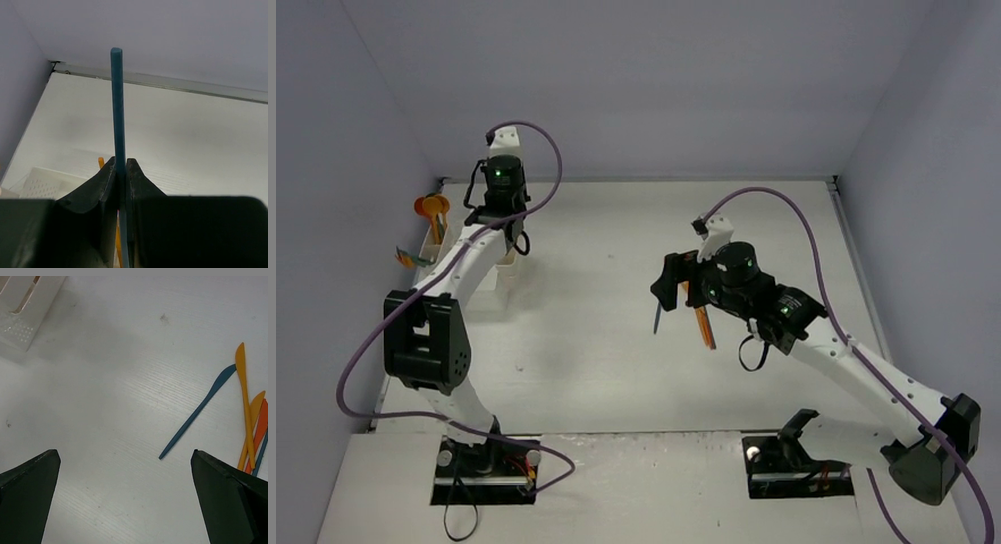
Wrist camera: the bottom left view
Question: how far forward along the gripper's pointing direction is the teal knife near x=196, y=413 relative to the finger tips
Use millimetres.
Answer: Around 164 mm to go.

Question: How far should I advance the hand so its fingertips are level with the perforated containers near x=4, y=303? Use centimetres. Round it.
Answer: Around 31 cm to go.

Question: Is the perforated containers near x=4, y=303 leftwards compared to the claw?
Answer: yes

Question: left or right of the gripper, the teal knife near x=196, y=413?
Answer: It's right for the teal knife near x=196, y=413.

